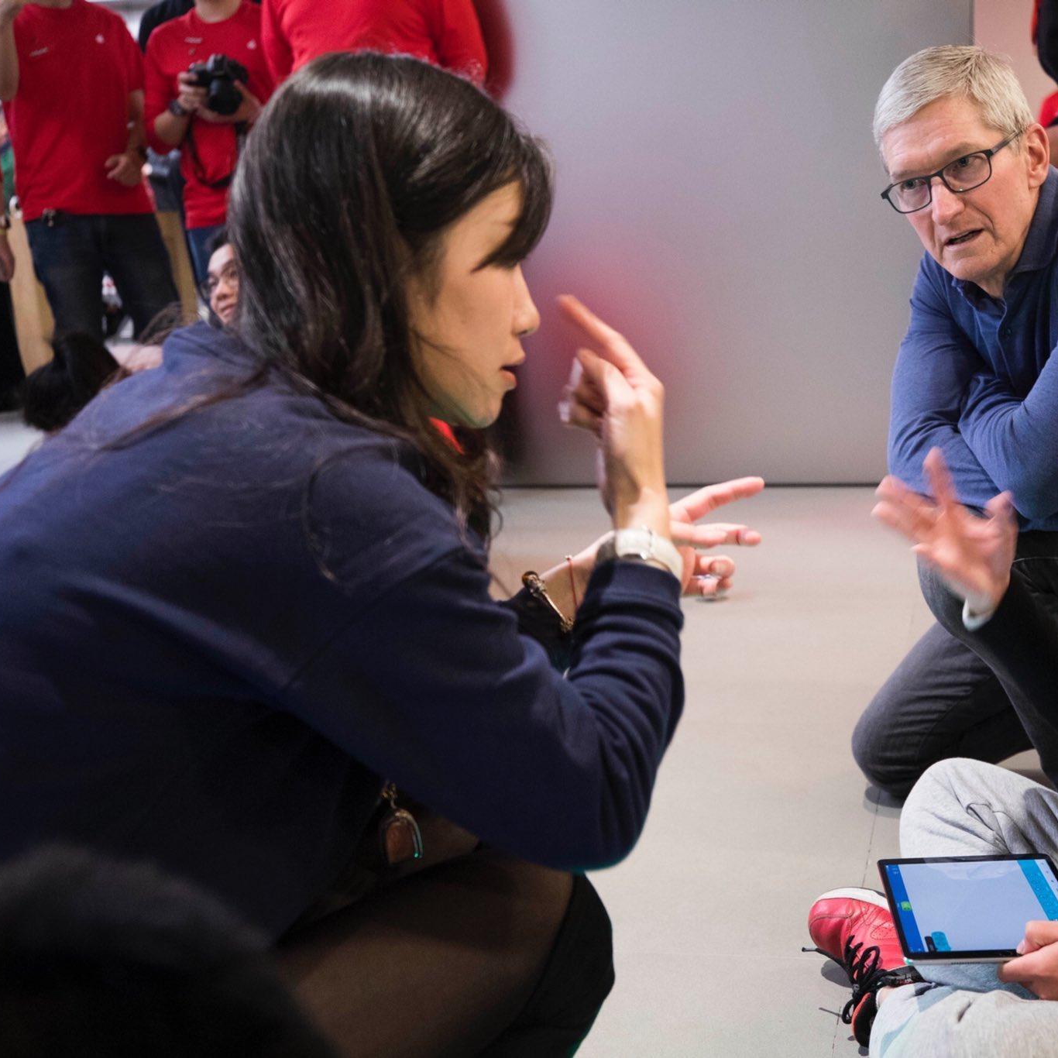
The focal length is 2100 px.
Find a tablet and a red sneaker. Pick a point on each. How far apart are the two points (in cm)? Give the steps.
Tablet: pixel (972, 905), depth ≈ 219.7 cm
Red sneaker: pixel (860, 949), depth ≈ 234.5 cm
Gap in the image plane ≈ 13.4 cm
Depth gap = 234.5 − 219.7 = 14.8 cm
Total distance = √(gap in the image plane² + depth gap²) = √(13.4² + 14.8²) = 20.0 cm
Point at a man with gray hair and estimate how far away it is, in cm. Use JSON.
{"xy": [1018, 414], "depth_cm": 256.0}
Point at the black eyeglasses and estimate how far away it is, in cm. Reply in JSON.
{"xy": [946, 175], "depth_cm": 259.3}
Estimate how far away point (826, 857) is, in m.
2.694
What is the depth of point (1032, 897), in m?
2.208
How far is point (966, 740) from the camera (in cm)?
283.5
